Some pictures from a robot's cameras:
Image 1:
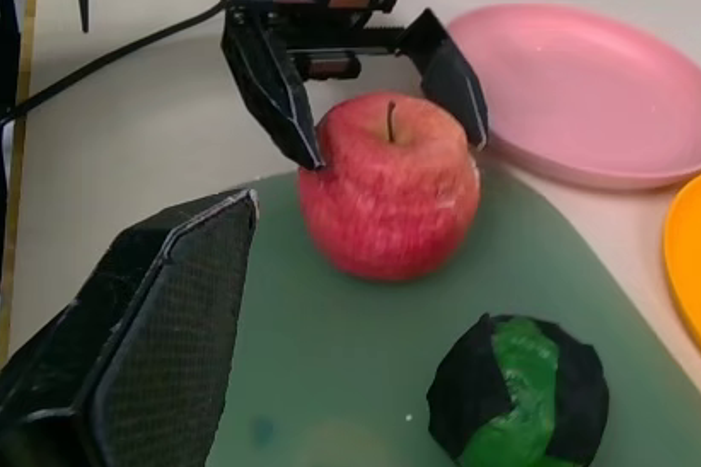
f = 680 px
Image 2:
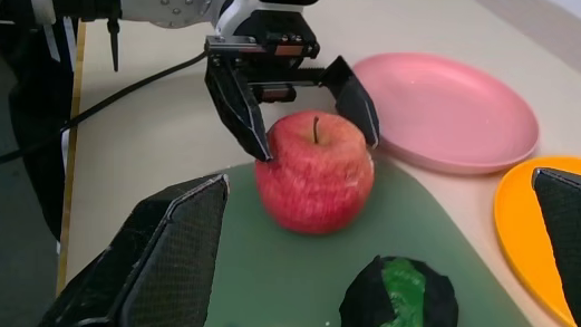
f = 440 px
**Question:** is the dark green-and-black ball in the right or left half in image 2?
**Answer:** Right

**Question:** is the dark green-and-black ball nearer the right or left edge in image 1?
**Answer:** Right

